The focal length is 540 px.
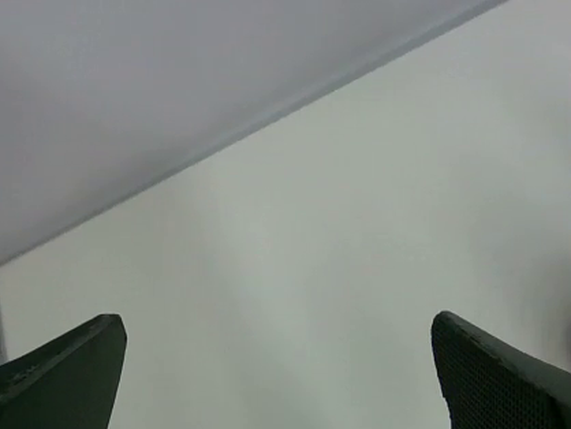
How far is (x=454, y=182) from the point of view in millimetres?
583

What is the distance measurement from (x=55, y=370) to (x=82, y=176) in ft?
1.952

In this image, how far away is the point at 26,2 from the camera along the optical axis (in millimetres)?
479

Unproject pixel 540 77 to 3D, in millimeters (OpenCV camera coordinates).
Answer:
(288, -154, 622)

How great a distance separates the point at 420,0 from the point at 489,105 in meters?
0.158

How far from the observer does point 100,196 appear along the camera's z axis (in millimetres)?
685

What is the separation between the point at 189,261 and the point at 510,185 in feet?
1.182

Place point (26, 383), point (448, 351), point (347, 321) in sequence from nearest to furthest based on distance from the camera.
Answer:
point (26, 383) < point (448, 351) < point (347, 321)

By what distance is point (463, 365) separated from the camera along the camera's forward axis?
12.2cm

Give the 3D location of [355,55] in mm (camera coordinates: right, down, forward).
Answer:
(88, -198, 688)

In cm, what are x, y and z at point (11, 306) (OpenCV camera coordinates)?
(-34.5, 11.6, 65.2)

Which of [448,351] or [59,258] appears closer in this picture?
[448,351]

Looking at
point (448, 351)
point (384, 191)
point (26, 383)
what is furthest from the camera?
point (384, 191)

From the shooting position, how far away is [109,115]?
0.604 metres

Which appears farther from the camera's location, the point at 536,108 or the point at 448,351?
the point at 536,108

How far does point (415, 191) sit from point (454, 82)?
0.156 metres

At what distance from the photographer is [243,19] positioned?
1.917 ft

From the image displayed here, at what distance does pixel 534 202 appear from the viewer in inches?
21.62

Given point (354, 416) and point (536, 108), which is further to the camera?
point (536, 108)

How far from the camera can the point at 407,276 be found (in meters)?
0.543

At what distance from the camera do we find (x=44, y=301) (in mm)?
643

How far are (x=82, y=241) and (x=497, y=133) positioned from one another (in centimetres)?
51.3

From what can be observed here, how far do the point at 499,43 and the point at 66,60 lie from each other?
0.494 metres
